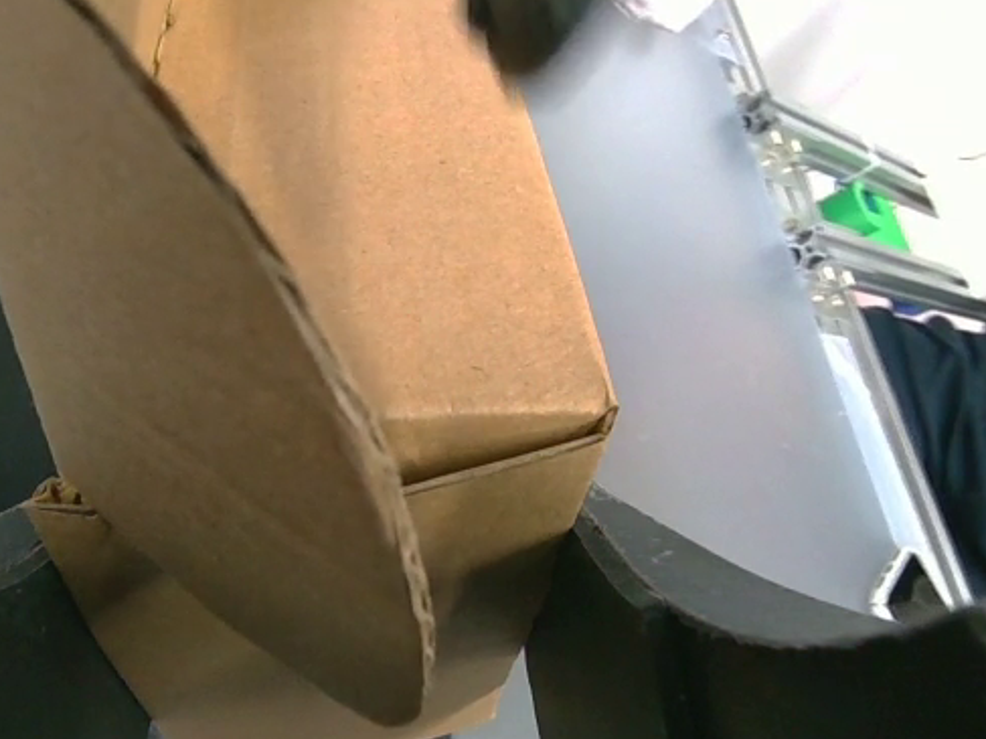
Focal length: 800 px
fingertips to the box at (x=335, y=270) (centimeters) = 6.1
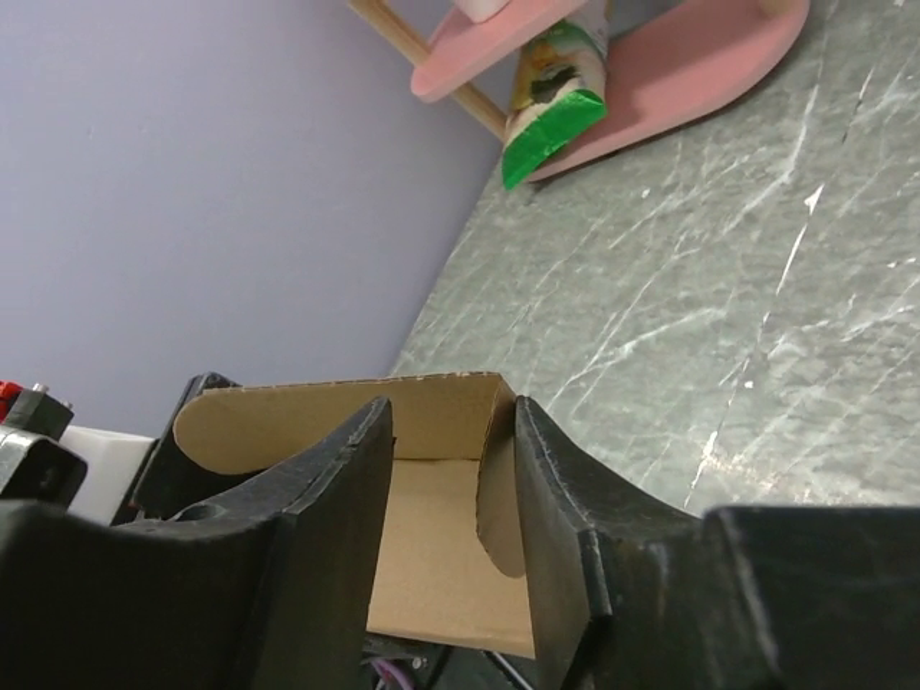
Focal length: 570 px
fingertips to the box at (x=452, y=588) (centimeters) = 6.4
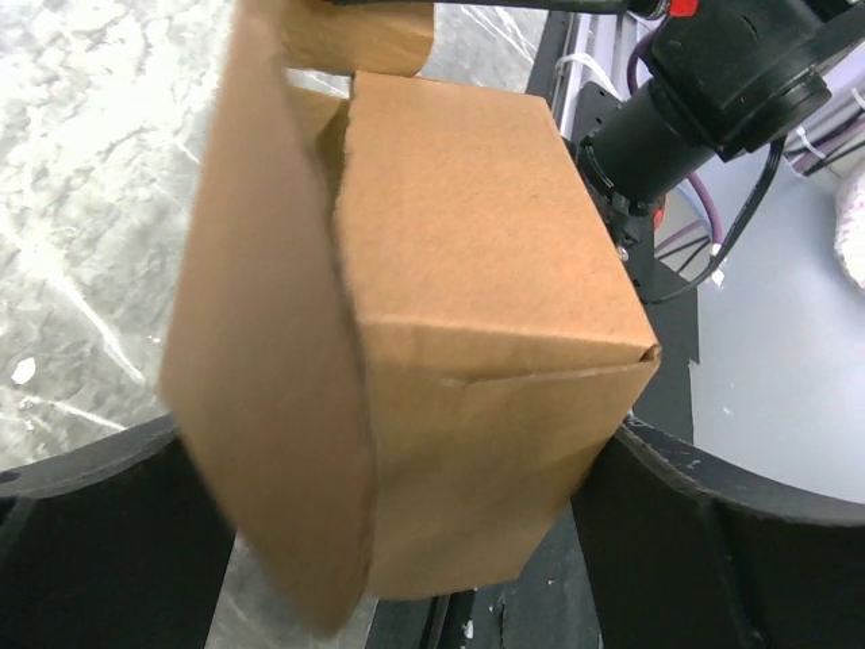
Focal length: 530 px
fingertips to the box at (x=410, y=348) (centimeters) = 7.2
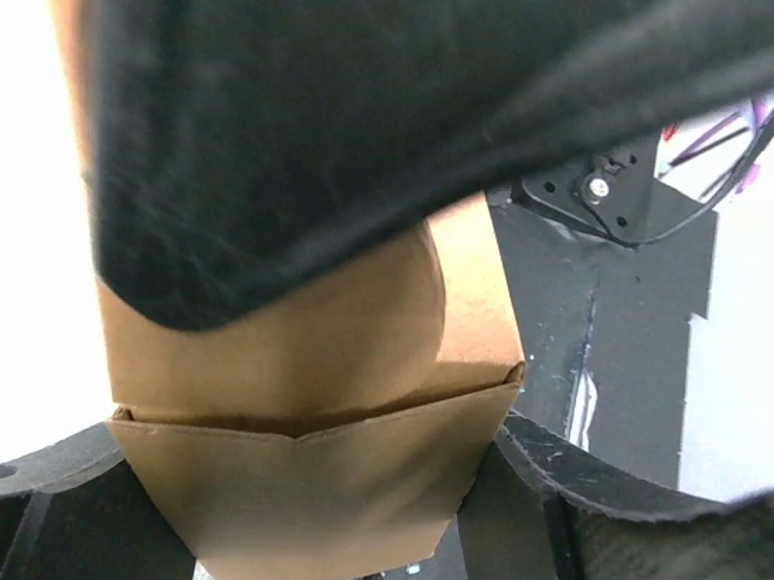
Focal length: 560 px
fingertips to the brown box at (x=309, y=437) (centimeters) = 7.0
